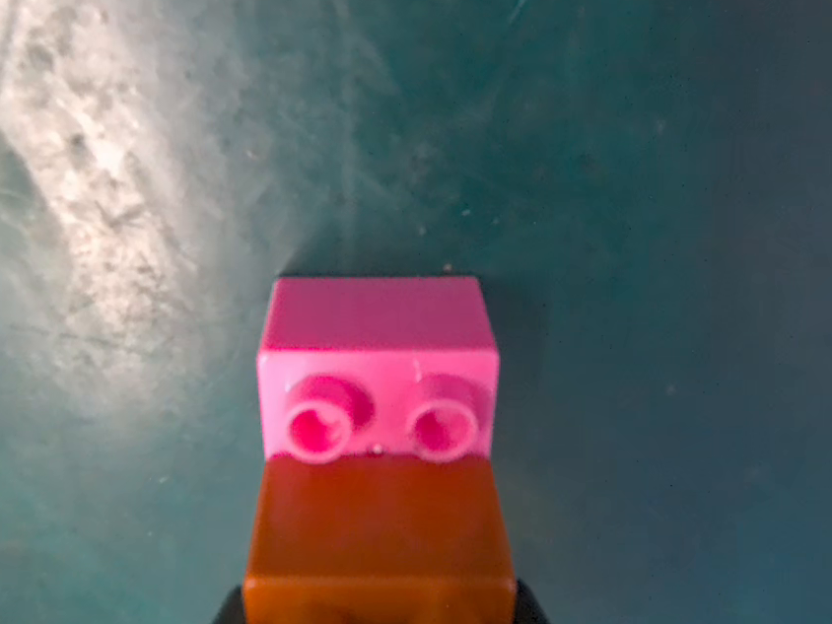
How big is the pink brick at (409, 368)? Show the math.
Real span: about 3.0 cm
Edges: (257, 370), (497, 368)
Span in pixels = sqrt((497 - 257)^2 + (370 - 368)^2) = 240 px
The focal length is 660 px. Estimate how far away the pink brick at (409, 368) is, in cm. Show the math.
Depth = focal length * real span / span in pixels = 660 * 3.0 / 240 = 8.2 cm
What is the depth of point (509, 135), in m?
0.09
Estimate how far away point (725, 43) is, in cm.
8.8
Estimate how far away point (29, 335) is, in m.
0.10
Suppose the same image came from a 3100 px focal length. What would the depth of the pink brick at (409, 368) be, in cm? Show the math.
Depth = focal length * real span / span in pixels = 3100 * 3.0 / 240 = 38.8 cm
